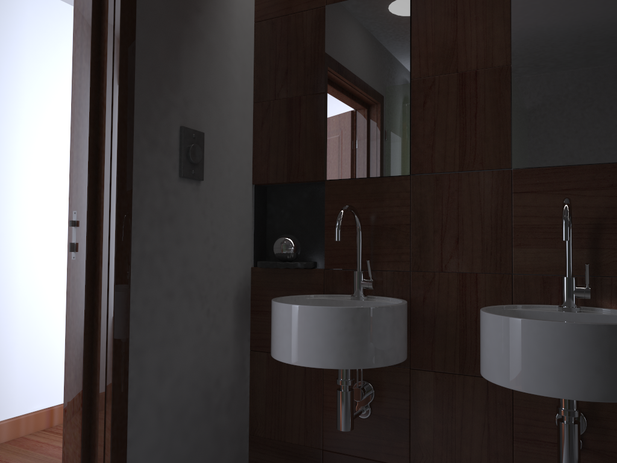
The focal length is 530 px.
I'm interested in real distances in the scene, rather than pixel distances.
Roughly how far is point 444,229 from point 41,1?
269cm

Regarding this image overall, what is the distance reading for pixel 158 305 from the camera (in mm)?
1615

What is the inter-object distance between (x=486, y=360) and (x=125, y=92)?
1.21 metres

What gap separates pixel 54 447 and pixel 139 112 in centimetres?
203

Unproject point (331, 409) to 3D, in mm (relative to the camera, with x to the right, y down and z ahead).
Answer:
(81, 623, 1869)

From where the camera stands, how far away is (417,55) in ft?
5.81

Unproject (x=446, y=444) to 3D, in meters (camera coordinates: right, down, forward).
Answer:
(0.43, 0.67, 1.68)

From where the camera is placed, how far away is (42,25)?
3030 mm

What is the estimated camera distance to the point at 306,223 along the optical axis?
81.8 inches

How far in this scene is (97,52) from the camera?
1516 millimetres

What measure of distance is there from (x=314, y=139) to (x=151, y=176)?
2.05 feet

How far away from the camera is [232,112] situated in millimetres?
1954

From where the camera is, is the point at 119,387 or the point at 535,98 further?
the point at 535,98

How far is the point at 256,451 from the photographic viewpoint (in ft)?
6.59

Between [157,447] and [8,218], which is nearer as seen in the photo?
[157,447]

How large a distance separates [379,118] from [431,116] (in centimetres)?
18

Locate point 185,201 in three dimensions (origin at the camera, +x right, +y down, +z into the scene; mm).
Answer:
(-396, -96, 1727)

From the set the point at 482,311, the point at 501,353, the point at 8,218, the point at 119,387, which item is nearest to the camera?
the point at 501,353

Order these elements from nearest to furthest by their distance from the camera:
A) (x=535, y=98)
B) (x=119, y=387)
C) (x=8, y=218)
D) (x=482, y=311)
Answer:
1. (x=482, y=311)
2. (x=119, y=387)
3. (x=535, y=98)
4. (x=8, y=218)

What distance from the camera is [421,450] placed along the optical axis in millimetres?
1718

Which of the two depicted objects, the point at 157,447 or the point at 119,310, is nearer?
the point at 119,310

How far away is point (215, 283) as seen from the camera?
1.86 meters

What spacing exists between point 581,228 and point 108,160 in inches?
53.2
